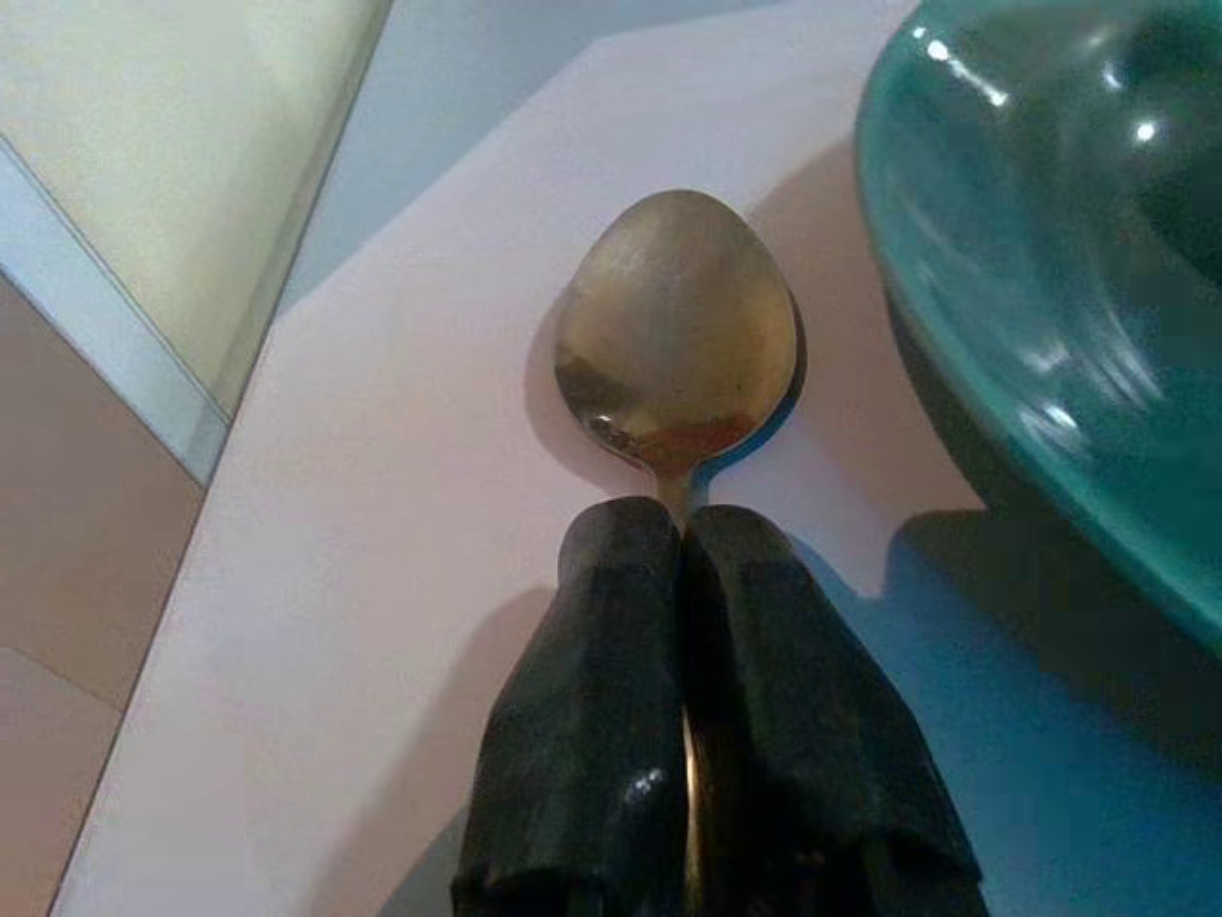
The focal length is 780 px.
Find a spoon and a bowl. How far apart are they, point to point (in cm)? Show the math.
Spoon: at (676, 333), depth ~ 12.7 cm
Bowl: at (1041, 134), depth ~ 12.8 cm
Offset in the image plane ~ 6.9 cm
Depth offset = 12.8 - 12.7 = 0.1 cm
Straight-line distance = sqrt(offset in the image plane**2 + depth offset**2) = sqrt(6.9**2 + 0.1**2) = 6.9 cm
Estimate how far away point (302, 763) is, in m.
0.10
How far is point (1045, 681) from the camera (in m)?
0.09
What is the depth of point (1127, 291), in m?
0.12
